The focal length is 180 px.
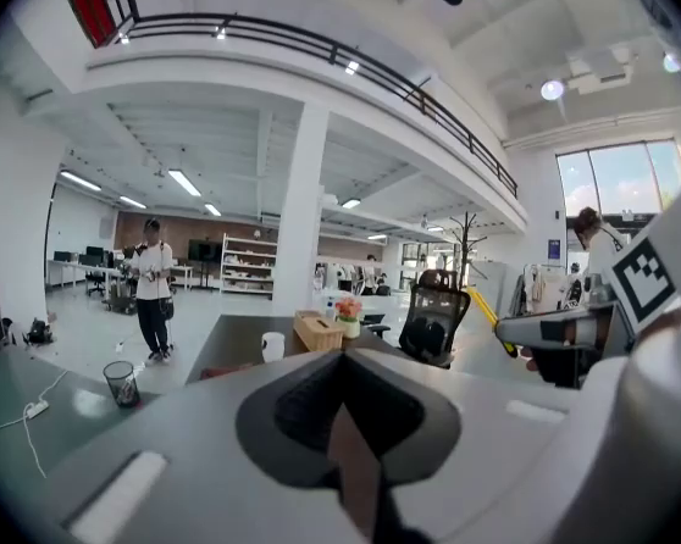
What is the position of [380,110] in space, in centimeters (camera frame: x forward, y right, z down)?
(128.5, 35.5, -144.3)

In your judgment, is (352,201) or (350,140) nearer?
(350,140)

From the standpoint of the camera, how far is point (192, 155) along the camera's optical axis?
1.987 m

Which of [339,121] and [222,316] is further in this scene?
[339,121]

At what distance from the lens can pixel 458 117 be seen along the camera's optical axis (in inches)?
92.25

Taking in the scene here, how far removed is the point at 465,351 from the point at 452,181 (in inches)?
100.32

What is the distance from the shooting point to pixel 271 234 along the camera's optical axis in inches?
174.35

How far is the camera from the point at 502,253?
3.803m

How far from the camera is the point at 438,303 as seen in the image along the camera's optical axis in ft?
4.050

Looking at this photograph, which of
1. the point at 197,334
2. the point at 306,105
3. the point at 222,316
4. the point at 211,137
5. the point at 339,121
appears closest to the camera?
the point at 222,316

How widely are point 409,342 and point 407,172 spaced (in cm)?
206.0

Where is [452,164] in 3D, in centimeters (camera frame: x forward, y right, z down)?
(175.3, 131.2, -125.9)

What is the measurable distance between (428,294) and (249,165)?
298.9 centimetres

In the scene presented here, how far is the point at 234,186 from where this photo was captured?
317.7 centimetres

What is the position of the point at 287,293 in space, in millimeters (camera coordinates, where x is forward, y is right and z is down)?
(1177, -348, 142)

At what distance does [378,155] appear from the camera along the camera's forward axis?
203.9 cm

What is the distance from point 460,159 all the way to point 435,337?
2.109 m

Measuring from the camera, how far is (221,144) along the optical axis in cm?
183.4

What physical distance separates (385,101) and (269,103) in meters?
0.966

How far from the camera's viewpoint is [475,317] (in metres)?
4.086

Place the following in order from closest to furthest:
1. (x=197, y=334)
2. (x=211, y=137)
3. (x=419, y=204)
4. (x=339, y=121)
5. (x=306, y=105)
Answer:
1. (x=306, y=105)
2. (x=339, y=121)
3. (x=211, y=137)
4. (x=197, y=334)
5. (x=419, y=204)

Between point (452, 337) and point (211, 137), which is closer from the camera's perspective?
point (452, 337)

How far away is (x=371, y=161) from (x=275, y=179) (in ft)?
5.669
